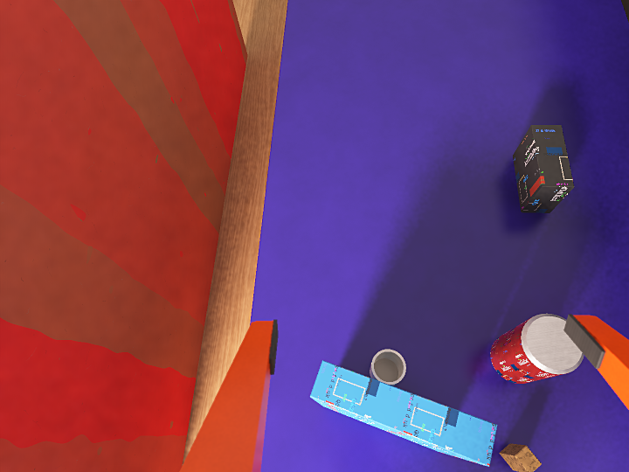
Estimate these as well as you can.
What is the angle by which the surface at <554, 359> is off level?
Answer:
0 deg
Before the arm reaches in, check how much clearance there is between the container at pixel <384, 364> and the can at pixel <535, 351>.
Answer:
12.2 cm
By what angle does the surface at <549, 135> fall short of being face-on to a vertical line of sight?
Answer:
0 deg
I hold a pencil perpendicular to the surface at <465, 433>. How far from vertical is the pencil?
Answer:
0 deg
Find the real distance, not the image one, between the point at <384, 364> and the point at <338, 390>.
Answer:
22.4 cm
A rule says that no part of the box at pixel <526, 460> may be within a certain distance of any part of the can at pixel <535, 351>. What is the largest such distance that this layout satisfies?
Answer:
7.4 cm
